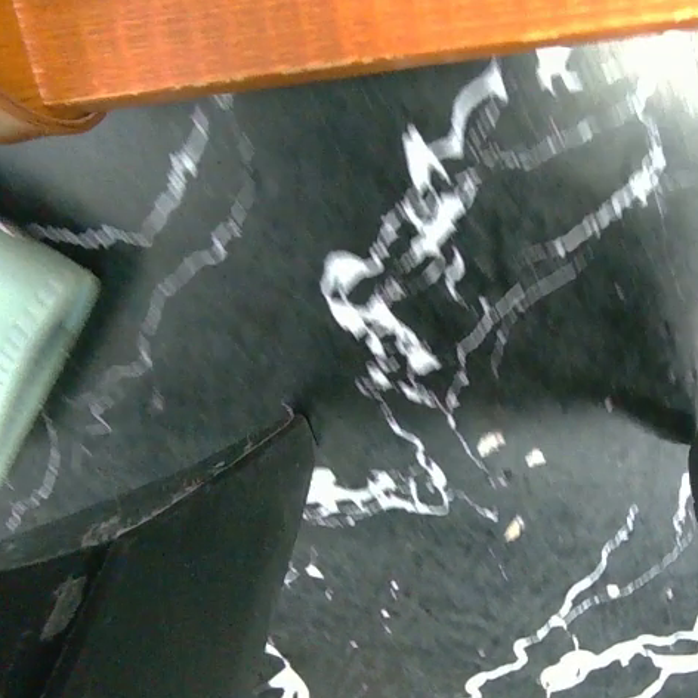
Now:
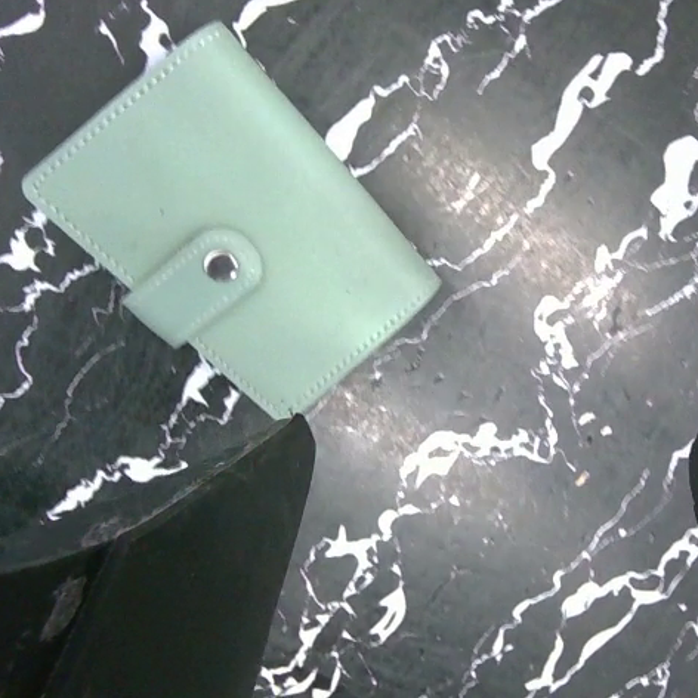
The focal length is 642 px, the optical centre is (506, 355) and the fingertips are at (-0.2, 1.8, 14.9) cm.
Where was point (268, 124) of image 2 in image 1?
out of view
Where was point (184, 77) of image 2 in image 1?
out of view
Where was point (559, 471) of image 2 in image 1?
[468, 522]
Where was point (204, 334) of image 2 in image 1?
out of view
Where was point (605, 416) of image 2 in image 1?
[525, 436]
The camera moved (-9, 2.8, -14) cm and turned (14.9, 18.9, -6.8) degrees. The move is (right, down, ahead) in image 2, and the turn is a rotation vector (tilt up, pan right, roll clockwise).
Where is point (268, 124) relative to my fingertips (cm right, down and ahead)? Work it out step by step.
In image 1: out of view, so can't triangulate
Depth ≈ 19.2 cm
Right of the camera = (x − centre x) × depth ÷ focal length = (268 − 506) × 19.2 ÷ 642 = -7.1 cm
Down from the camera = (y − centre y) × depth ÷ focal length = (124 − 355) × 19.2 ÷ 642 = -6.9 cm
From the fingertips = (right, down, depth) − fingertips = (-7.1, -6.9, 19.2) − (-0.2, 1.8, 14.9) = (-6.9, -8.7, 4.3) cm
Between the fingers? no
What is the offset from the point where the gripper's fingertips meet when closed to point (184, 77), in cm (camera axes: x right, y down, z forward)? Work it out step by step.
In image 1: out of view, so can't triangulate
Depth ≈ 18.1 cm
Right of the camera = (x − centre x) × depth ÷ focal length = (184 − 506) × 18.1 ÷ 642 = -9.1 cm
Down from the camera = (y − centre y) × depth ÷ focal length = (77 − 355) × 18.1 ÷ 642 = -7.8 cm
From the fingertips = (right, down, depth) − fingertips = (-9.1, -7.8, 18.1) − (-0.2, 1.8, 14.9) = (-8.9, -9.6, 3.2) cm
Between the fingers? no
